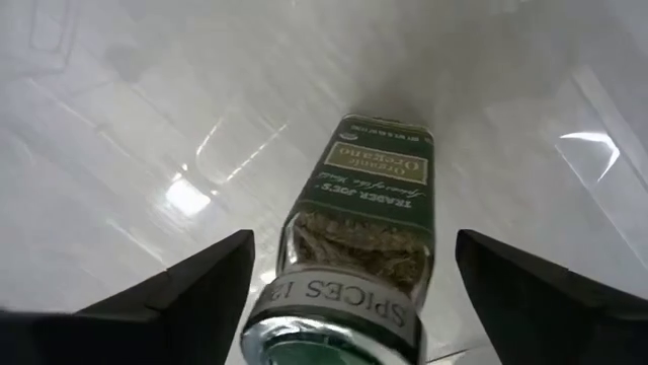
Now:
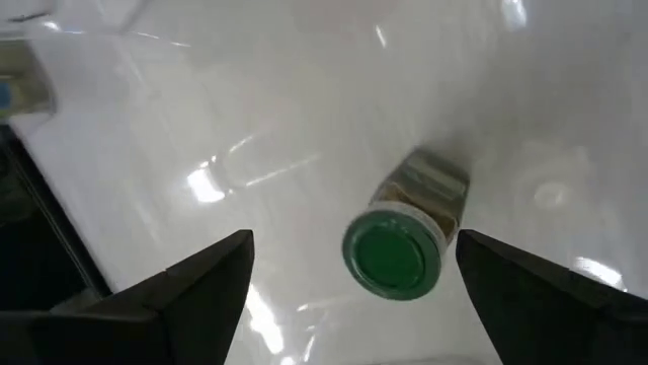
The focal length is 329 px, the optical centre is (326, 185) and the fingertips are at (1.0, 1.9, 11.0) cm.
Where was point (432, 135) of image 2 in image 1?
[362, 90]
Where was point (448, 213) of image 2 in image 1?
[409, 236]
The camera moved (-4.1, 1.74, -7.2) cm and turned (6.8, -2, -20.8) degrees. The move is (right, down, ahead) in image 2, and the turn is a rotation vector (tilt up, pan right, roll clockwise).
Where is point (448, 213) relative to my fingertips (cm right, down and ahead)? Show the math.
Same point in image 1: (409, 236)
Lens distortion: small
Without the rotation = (409, 236) rotated by (-6.8, 2, 20.8) degrees = (392, 306)
Shift in y = 306 - 213 = 93 px
Pixels from centre = 306 - 185 = 121 px
Depth = (focal length * move down - pixels from centre * move ahead) / shift = (329 * 1.74 - 121 * (-7.2)) / 93 = (572.46 - (-871.2)) / 93 = 1443.66 / 93 = 15.5 cm
Right of the camera = (x - centre x) * depth / focal length = (448 - 326) * 15.5 / 329 = 5.7 cm
Down from the camera = (y - centre y) * depth / focal length = (213 - 185) * 15.5 / 329 = 1.3 cm
Offset = (right, down, depth) - fingertips = (5.7, 1.3, 15.5) - (1.0, 1.9, 11.0) = (4.7, -0.6, 4.5) cm
Is that point where the fingertips would close? no
